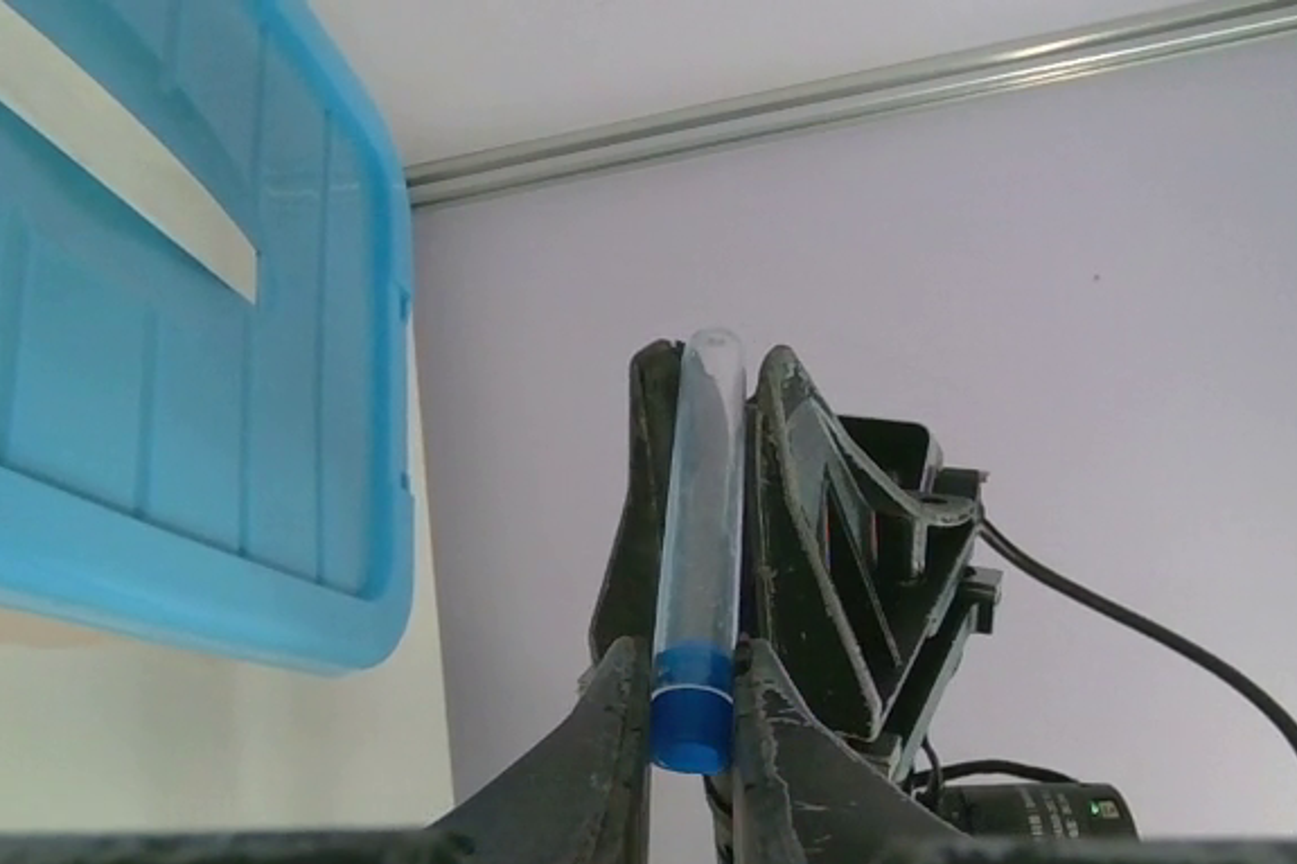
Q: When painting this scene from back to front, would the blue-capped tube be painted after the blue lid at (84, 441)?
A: Yes.
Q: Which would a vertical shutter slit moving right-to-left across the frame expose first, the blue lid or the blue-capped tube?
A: The blue-capped tube.
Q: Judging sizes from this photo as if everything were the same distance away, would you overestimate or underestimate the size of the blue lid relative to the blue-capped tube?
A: Underestimate.
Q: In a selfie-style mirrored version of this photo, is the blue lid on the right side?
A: Yes.
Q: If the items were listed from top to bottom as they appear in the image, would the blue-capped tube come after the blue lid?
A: Yes.
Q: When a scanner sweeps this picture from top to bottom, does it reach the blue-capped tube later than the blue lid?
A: Yes.
